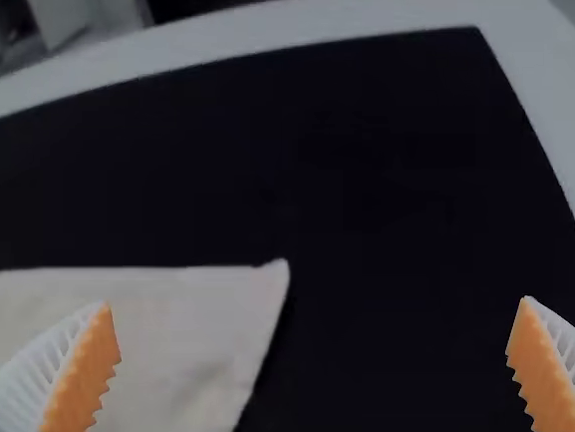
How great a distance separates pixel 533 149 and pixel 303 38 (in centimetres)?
43.6

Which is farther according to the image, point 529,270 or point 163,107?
point 163,107

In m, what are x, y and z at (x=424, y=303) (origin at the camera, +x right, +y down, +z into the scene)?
(0.101, 0.065, 0.394)

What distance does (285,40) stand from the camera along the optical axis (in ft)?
2.68

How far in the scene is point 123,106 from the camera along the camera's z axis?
0.75 m

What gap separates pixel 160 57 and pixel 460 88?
1.701 feet

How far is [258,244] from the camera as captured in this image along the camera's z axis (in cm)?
47.7

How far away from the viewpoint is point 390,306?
39.9cm

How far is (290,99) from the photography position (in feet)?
2.14

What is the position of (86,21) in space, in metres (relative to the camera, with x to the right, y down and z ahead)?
(-1.416, -1.362, 3.369)

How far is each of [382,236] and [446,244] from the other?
0.06m

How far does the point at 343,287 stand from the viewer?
423 mm

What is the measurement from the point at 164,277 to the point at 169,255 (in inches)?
1.21

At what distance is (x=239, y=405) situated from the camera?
0.36 metres

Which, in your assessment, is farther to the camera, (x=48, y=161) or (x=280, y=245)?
(x=48, y=161)

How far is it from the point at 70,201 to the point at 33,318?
17.6 cm

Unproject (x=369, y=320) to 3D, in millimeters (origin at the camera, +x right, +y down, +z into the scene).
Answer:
(59, 76, 394)

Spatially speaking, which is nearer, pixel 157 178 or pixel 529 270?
pixel 529 270

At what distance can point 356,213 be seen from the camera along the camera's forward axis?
0.48 metres

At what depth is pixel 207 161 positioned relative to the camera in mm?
591

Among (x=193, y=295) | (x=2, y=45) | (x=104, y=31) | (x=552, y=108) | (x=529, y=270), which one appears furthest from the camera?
(x=2, y=45)

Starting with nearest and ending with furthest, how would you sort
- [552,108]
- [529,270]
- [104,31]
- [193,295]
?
[529,270] < [193,295] < [552,108] < [104,31]

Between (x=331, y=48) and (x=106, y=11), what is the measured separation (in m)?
3.27
